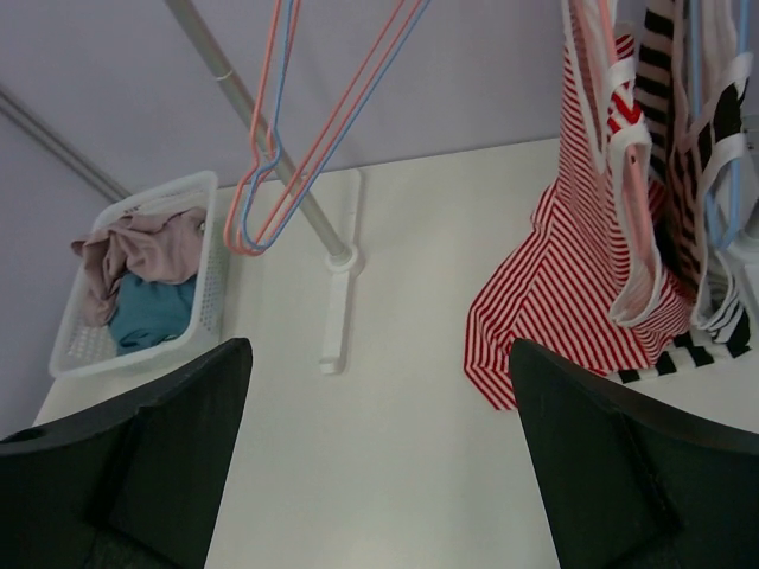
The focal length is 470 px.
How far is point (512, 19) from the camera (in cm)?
57.3
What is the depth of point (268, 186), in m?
0.897
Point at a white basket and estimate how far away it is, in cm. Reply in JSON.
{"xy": [85, 349], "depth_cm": 73.4}
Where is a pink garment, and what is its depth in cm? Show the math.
Position in the image: (159, 248)
Endpoints: (121, 218), (152, 280)
Size in pixels = √((152 - 121)² + (280 - 218)²) = 69 px
Real size ≈ 10.8 cm
Depth = focal length · real size / size in pixels = 470 · 10.8 / 69 = 73.6 cm
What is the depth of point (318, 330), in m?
0.687
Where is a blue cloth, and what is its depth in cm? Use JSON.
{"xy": [154, 311], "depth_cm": 70.8}
